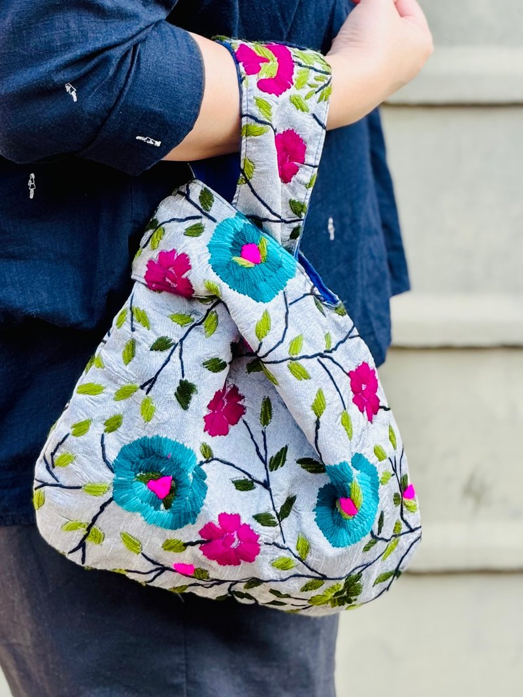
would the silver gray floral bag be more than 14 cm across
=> Yes.
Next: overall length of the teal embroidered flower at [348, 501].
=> 6.8 cm.
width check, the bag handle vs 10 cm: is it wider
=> No.
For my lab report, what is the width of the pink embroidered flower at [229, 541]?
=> 4.3 cm.
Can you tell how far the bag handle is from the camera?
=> 84.8 cm.
